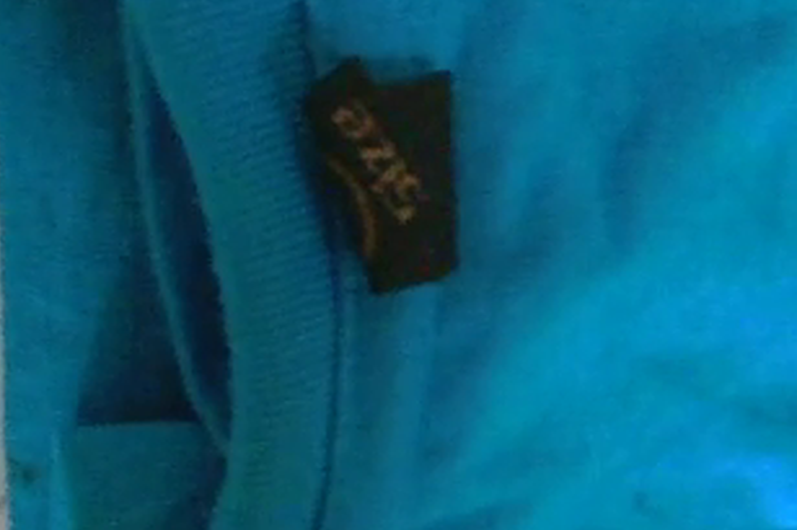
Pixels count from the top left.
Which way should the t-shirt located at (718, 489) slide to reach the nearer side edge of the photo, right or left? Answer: right
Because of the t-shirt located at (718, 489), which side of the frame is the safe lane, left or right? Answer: left
